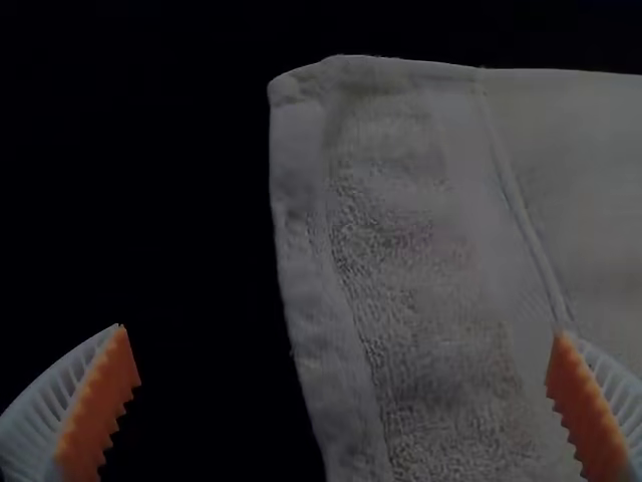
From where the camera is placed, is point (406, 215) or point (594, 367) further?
point (406, 215)

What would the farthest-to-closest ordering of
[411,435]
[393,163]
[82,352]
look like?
[393,163]
[411,435]
[82,352]

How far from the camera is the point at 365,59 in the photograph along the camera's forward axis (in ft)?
0.67

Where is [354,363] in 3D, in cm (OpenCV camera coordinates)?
(0.2, 3.1, 15.3)

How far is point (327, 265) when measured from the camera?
16.5 cm

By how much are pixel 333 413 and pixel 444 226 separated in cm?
7.1

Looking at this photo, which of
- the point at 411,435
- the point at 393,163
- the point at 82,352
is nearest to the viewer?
the point at 82,352

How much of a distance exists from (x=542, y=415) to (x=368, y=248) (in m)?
0.08

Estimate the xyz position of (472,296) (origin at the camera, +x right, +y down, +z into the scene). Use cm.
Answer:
(4.0, 1.4, 16.9)

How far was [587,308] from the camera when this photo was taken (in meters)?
0.17

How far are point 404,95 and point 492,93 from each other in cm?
3.9

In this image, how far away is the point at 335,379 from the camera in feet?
0.49

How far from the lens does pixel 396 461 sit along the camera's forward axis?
0.468ft

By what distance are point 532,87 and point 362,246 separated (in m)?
0.11

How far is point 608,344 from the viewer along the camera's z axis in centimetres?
16.9

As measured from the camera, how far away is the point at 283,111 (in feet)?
0.61

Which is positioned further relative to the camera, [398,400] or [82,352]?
[398,400]

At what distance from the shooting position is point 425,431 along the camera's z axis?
148mm

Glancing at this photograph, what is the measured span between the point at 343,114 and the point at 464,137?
0.05 m

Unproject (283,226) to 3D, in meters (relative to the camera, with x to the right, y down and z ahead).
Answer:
(-0.019, -0.007, 0.168)

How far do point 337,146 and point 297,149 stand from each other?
0.045 ft

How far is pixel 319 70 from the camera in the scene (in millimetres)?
195

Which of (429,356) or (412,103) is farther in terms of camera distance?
(412,103)
